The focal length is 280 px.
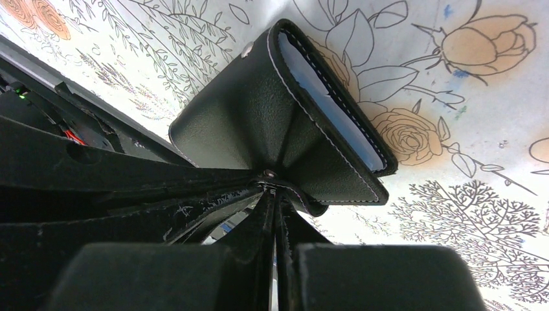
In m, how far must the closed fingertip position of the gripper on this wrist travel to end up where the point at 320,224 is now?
0.050

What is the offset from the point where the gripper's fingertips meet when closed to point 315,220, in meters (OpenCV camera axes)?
(0.026, 0.022, 0.032)

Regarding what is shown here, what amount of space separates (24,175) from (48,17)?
6.61 inches

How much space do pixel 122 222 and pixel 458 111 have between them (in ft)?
0.345

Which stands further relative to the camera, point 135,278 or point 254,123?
point 254,123

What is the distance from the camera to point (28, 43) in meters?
0.219

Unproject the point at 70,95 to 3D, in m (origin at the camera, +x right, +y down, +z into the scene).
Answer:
(-0.187, -0.057, 0.252)

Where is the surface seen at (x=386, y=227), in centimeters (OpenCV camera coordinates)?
(5.8, 3.6, 14.8)

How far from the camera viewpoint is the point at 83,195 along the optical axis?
0.243ft

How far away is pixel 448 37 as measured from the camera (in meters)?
0.074

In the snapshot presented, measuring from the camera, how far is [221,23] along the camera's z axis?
4.27 inches

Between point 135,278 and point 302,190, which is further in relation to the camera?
point 302,190

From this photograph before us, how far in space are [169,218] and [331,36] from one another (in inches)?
3.10

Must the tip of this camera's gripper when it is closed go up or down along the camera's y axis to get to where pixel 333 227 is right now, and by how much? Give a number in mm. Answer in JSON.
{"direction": "down", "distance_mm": 25}

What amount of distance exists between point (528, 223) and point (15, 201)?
0.509ft

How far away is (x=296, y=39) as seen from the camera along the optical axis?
0.093m

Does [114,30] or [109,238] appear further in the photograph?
[114,30]

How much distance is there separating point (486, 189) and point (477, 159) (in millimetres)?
15

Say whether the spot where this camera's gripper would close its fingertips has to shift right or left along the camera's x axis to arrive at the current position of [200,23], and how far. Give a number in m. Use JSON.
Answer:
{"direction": "left", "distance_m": 0.031}

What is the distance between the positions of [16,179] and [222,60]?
8.5 centimetres

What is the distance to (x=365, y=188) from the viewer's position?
0.109m

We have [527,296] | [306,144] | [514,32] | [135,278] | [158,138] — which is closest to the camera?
[135,278]

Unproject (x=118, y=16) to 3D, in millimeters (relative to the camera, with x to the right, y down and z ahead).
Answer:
(-79, -71, 138)

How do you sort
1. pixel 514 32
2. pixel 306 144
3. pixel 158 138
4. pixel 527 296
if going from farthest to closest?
pixel 158 138
pixel 527 296
pixel 306 144
pixel 514 32

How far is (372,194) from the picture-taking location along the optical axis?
0.359 ft

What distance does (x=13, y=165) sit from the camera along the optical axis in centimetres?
6.2

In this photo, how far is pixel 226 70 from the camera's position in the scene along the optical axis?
111 mm
